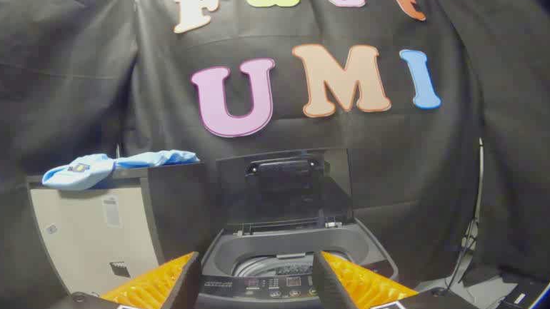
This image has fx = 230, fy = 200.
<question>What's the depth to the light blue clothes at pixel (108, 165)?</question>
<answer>11.7 inches.</answer>
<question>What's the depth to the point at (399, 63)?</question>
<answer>29.2 inches.</answer>
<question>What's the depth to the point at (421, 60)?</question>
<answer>29.0 inches.</answer>
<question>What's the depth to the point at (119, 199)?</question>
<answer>11.5 inches.</answer>
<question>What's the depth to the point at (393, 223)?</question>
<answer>29.3 inches.</answer>
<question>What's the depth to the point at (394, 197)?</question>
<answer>29.3 inches.</answer>
